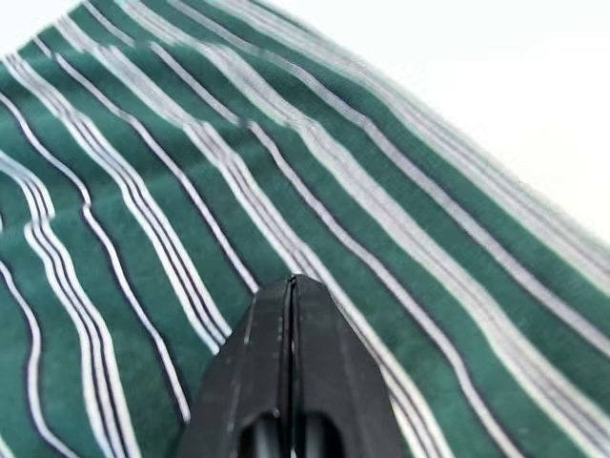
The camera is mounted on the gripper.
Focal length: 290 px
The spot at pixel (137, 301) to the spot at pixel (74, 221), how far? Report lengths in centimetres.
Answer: 4.9 cm
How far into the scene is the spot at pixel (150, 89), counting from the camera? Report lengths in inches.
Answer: 5.6 in
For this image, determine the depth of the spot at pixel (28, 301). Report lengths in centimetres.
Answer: 10.5 cm
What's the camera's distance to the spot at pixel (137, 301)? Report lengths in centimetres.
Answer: 10.2 cm
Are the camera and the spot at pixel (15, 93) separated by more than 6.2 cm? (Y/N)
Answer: Y
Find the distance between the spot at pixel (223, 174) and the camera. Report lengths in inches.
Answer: 4.6 in
